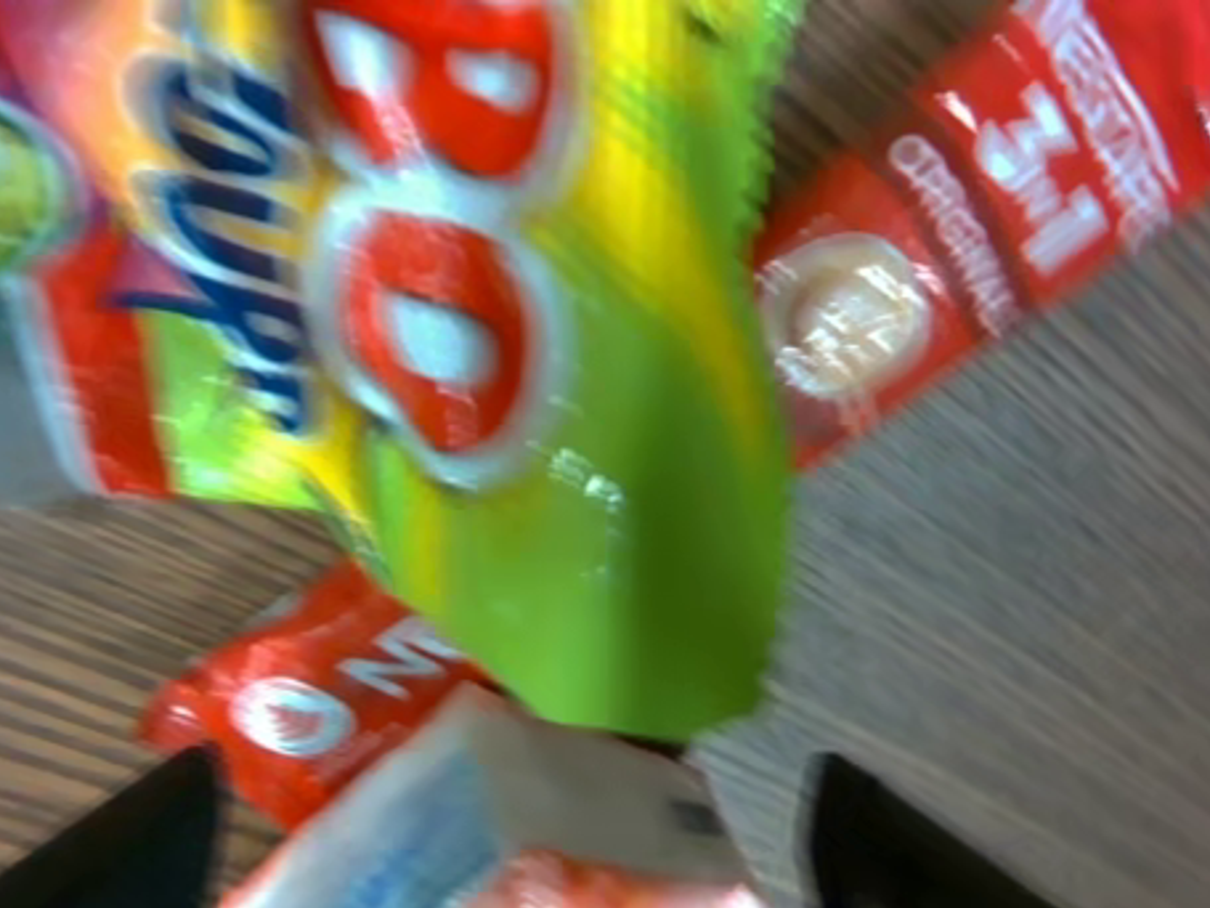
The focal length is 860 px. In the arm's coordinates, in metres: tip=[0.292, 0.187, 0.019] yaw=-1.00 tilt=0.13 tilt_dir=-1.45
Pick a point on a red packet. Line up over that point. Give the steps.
Red packet: at (1118, 104)
Going straight down, the gripper lands at: (510, 790)
Error right in the image ≈ 0.068 m
Error up in the image ≈ 0.068 m
Image right, in the arm's axes = (cos(yaw), sin(yaw)) = (cos(-1.00), sin(-1.00)) = (0.540, -0.841)
Image up, in the arm's axes = (-sin(yaw), cos(yaw)) = (0.841, 0.540)
Move = error right × image right + error up × image up = 0.068 × (0.540, -0.841) + 0.068 × (0.841, 0.540) = (0.094, -0.020) m
Goal = tip + move = (0.292, 0.187) + (0.094, -0.020) = (0.386, 0.167) m
Length of the move = √(0.094² + (-0.020)²) = 0.096 m
Lined up already (within 0.02 m)? 0.096 ≥ 0.02, so no
